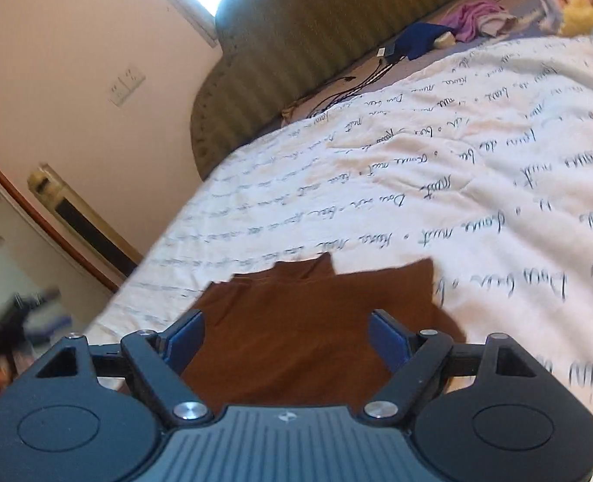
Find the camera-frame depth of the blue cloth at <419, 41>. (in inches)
It's about 30.4 inches away.
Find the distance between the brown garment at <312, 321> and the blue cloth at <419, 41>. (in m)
Estimated: 0.882 metres.
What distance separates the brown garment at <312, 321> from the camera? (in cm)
Its depth is about 30.0 centimetres.
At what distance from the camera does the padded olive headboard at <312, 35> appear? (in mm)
That's 1064 millimetres.
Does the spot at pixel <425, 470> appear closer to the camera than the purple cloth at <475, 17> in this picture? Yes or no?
yes
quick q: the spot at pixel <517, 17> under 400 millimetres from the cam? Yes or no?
no
